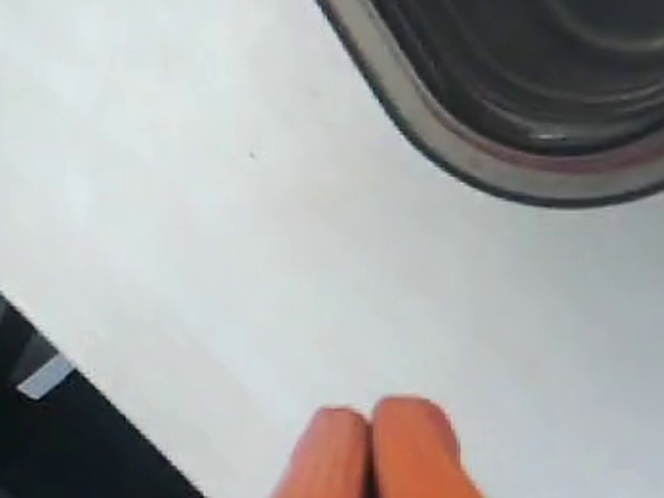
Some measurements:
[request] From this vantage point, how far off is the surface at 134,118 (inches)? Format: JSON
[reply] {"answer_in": 12.2}
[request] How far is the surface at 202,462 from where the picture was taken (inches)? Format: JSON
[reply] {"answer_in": 12.6}
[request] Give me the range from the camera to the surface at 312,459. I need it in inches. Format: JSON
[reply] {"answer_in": 3.9}
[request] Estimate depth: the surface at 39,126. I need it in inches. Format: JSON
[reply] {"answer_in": 13.0}
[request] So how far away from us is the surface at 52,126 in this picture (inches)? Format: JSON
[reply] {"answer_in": 12.9}
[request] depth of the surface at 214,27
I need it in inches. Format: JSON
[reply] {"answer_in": 11.4}
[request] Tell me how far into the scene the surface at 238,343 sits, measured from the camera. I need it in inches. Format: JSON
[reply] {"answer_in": 12.0}
